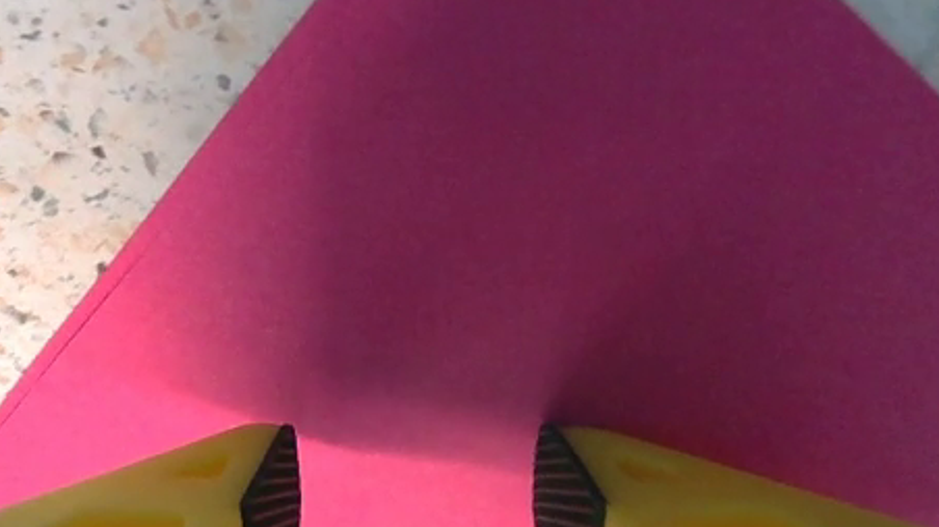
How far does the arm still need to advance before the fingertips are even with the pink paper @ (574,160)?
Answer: 0.005 m
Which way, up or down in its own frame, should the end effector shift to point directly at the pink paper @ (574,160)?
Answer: up
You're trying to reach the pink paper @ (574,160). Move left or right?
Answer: right
